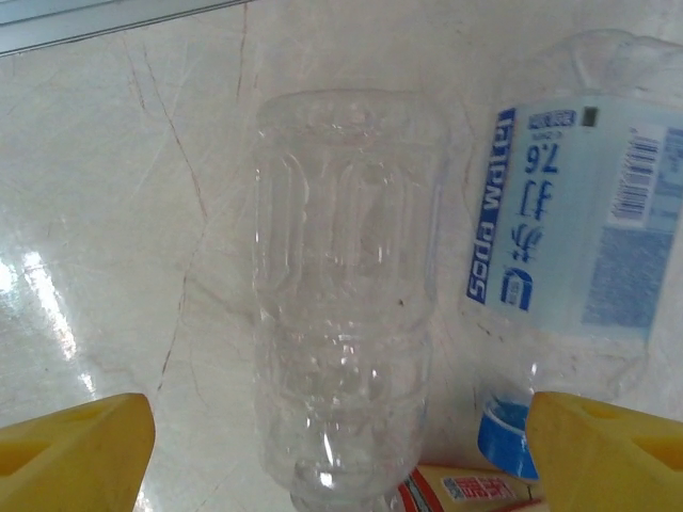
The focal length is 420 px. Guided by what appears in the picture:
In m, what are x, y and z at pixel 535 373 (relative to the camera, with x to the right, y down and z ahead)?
(0.074, 0.043, 0.153)

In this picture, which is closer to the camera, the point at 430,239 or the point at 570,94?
the point at 570,94

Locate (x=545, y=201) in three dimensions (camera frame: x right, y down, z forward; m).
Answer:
(0.070, -0.019, 0.138)

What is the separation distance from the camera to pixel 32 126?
0.146 metres

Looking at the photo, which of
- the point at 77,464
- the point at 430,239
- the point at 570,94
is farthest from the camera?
the point at 430,239

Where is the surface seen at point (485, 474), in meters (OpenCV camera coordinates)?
(0.066, 0.096, 0.184)

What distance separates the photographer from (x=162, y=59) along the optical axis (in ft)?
0.493

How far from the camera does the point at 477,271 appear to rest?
17.0cm

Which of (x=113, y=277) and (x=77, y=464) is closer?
(x=77, y=464)

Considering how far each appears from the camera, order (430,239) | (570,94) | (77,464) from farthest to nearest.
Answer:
(430,239) → (570,94) → (77,464)

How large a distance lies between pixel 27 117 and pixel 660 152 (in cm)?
21.0

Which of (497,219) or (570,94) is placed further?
(497,219)

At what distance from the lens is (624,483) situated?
63 millimetres

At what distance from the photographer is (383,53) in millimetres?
165

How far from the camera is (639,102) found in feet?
0.415

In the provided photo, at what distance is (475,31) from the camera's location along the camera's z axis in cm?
17.1

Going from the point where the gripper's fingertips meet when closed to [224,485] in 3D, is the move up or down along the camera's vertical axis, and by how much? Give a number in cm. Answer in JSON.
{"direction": "down", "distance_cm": 6.5}

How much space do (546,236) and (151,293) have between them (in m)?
0.146

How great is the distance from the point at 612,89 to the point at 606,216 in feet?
0.127

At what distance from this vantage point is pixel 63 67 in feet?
0.475

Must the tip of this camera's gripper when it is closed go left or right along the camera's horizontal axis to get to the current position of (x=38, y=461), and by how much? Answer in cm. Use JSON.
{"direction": "left", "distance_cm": 4.6}

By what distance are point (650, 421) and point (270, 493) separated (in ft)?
0.528

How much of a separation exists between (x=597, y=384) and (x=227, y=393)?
0.463 feet

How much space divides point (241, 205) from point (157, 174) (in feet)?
0.108

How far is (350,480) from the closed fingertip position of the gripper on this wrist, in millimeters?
58

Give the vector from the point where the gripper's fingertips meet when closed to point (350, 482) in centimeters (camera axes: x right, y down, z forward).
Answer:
(0.4, 3.9, 4.4)

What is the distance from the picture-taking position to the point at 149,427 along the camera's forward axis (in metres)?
0.093
